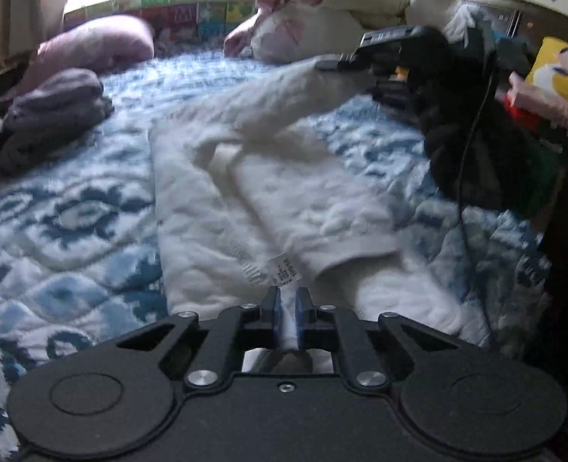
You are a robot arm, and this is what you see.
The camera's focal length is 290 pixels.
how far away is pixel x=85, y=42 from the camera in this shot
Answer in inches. Maybe 30.2 inches.
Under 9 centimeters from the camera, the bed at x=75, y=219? no
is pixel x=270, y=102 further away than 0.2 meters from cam yes
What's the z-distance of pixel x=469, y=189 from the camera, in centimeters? About 19.0 centimeters from the camera.
